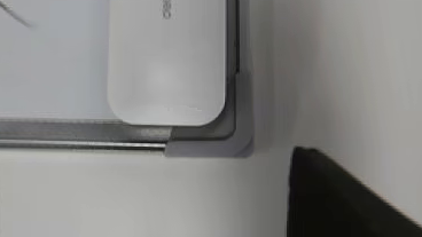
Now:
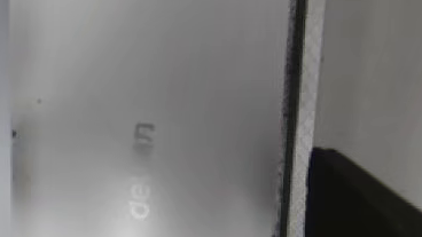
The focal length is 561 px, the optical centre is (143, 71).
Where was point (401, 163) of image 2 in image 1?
[298, 33]
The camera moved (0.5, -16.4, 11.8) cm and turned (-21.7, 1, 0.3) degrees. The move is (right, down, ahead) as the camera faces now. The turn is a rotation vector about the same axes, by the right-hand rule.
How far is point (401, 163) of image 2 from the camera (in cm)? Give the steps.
Same point in image 1: (298, 33)
Lens distortion: small
Without the rotation = (298, 33) rotated by (21.7, -1, -0.3) degrees = (302, -198)
Parallax in y = -198 − 163 = -361 px
Pixels from centre = -198 − 71 = -269 px
Depth = (focal length × move down − pixels from centre × move ahead) ÷ parallax = (561 × (-16.4) − (-269) × 11.8) ÷ (-361) = (-9200.4 − (-3174.2)) ÷ (-361) = -6026.2 ÷ (-361) = 16.7 cm
